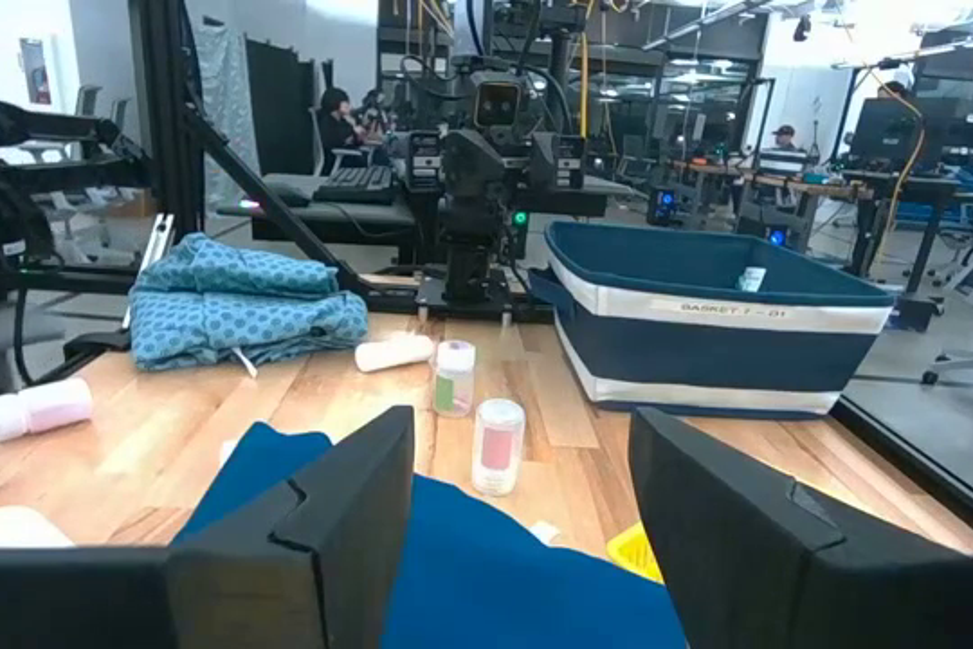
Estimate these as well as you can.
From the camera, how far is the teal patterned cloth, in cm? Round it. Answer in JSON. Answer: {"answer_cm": 60}
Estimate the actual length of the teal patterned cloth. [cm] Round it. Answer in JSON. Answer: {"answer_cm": 23}
